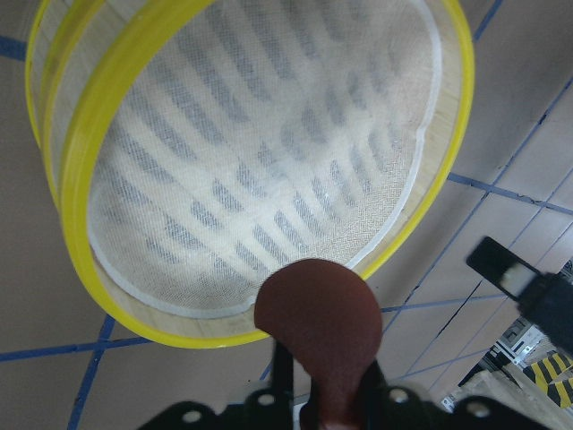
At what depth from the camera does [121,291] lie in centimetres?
20.0

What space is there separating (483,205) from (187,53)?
563mm

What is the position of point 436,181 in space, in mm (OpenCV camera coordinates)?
(97, -23, 272)

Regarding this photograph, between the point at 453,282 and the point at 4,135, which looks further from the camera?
the point at 453,282

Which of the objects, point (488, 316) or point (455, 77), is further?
point (488, 316)

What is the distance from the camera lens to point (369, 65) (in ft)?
0.75

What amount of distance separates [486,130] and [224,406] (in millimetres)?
494

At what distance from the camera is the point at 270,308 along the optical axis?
145 millimetres

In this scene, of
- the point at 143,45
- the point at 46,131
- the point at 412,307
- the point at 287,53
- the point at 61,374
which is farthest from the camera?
the point at 412,307

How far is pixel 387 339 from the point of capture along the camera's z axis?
0.75m

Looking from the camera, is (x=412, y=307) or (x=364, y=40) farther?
(x=412, y=307)

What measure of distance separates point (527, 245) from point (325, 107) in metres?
0.79

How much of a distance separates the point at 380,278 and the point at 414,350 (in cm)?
37.0

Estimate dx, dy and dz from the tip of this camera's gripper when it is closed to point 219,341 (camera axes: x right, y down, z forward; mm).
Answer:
(-53, 17, 86)

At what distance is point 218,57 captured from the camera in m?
0.18

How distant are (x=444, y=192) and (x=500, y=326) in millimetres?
796

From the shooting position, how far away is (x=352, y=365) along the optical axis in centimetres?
13.2

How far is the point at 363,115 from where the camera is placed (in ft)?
0.81

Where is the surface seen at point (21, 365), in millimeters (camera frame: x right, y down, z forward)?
(-220, 122, 341)

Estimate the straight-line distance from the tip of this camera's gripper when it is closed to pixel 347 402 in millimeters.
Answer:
31

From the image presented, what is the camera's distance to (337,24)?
201 millimetres

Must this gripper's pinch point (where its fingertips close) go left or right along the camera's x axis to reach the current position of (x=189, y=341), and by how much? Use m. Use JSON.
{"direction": "left", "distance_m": 0.067}

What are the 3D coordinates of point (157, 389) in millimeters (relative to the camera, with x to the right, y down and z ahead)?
(-147, 193, 463)

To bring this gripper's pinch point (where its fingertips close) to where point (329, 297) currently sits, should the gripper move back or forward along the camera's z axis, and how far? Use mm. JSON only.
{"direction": "back", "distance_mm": 21}

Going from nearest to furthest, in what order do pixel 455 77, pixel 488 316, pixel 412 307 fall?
pixel 455 77 < pixel 412 307 < pixel 488 316

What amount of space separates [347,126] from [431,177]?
69 mm

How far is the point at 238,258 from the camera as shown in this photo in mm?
267
